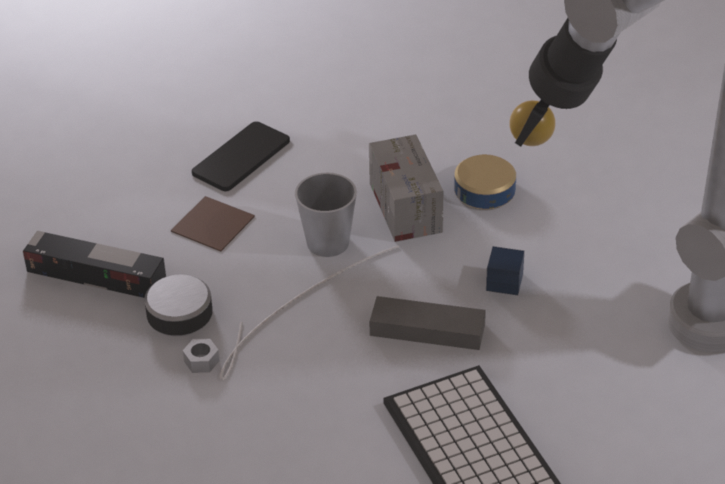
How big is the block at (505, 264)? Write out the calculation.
True size ≈ 5.9 cm
Opposite edges: (501, 293), (508, 248)
Apparent size = √((508 − 501)² + (293 − 248)²) = 46 px
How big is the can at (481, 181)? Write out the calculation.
True size ≈ 8.3 cm
Opposite edges: (455, 181), (515, 181)
Apparent size = 515 − 455 = 60 px
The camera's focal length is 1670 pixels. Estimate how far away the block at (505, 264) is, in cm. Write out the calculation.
Depth = focal length × true size ÷ apparent size = 1670 × 5.9 ÷ 46 = 214.2 cm
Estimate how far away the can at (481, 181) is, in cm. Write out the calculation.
Depth = focal length × true size ÷ apparent size = 1670 × 8.3 ÷ 60 = 231.0 cm
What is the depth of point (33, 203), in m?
2.326
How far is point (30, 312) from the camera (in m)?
2.164
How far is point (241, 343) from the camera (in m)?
2.110
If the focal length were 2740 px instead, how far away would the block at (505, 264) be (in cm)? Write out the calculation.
Depth = focal length × true size ÷ apparent size = 2740 × 5.9 ÷ 46 = 351.4 cm
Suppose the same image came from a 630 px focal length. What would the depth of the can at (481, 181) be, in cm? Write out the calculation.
Depth = focal length × true size ÷ apparent size = 630 × 8.3 ÷ 60 = 87.2 cm
